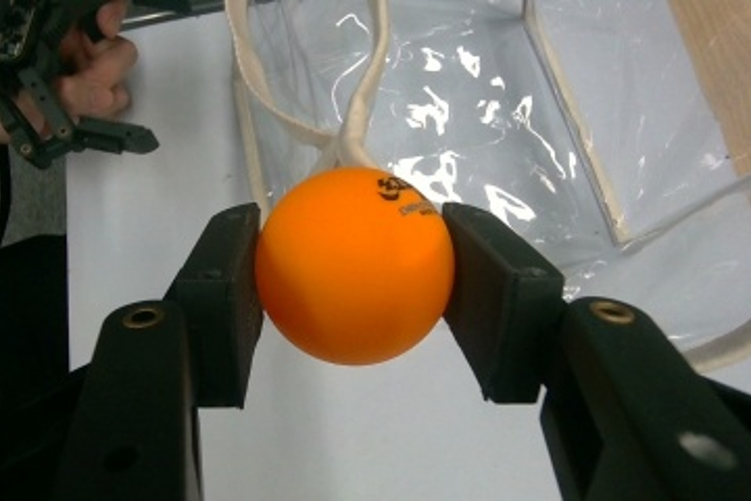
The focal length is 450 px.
Because of the bag @ (526,105), which side of the frame is the safe lane, left or right?
a) right
b) left
Answer: b
When the bag @ (526,105) is dragged toward the photo's centre, which side of it leads, right or left?
a) left
b) right
Answer: a
